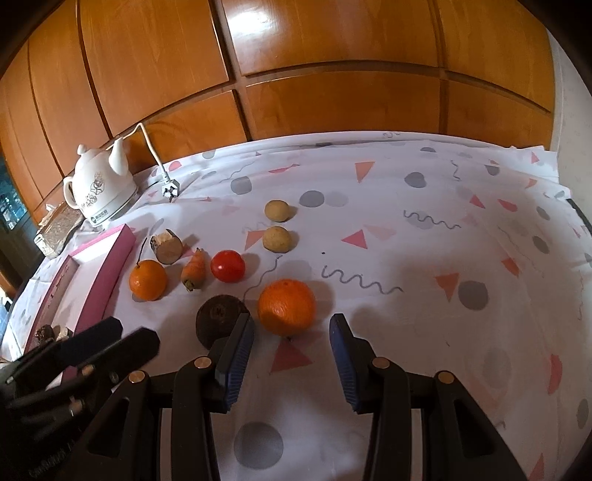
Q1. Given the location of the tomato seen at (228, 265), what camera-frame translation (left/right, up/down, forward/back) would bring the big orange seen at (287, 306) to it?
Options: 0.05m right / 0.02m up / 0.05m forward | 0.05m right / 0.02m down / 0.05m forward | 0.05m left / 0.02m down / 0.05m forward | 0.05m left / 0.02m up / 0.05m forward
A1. 0.05m left / 0.02m up / 0.05m forward

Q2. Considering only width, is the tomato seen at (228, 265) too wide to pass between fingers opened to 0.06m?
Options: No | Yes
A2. No

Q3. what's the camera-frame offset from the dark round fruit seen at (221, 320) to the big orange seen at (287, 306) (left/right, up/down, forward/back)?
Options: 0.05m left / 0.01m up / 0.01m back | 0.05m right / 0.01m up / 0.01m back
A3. 0.05m right / 0.01m up / 0.01m back

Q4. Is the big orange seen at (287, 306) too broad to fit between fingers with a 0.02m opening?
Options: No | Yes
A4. Yes

